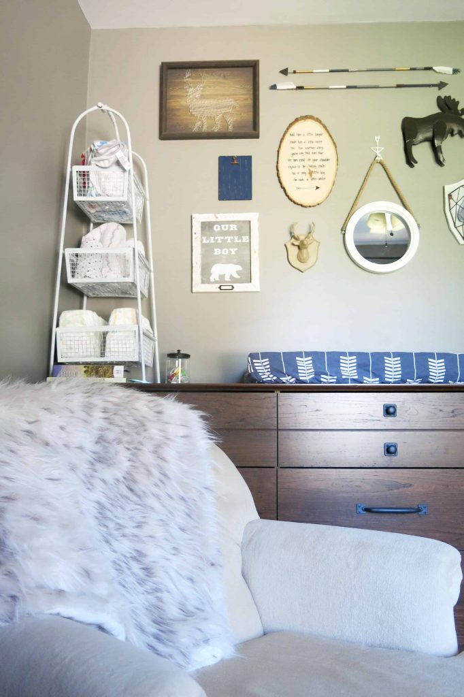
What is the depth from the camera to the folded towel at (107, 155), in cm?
240.2
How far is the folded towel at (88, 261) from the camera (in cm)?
241.0
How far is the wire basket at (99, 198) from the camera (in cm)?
240.4
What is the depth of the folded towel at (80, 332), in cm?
233.4
